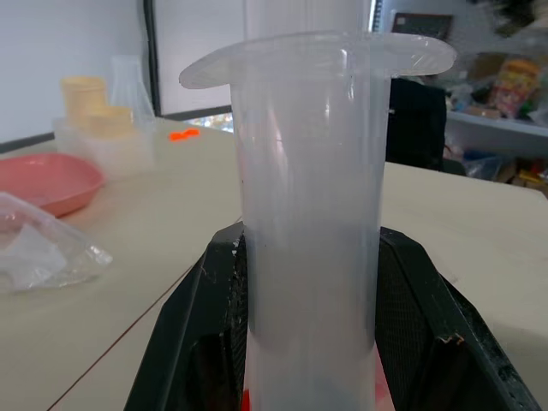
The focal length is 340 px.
Q: Can you tell how far the syringe barrel located at x=308, y=215 is from the camera?
A: Looks like 7.5cm.
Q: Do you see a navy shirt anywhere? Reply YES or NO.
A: NO
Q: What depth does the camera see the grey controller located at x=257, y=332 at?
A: I don't see any grey controller in this image.
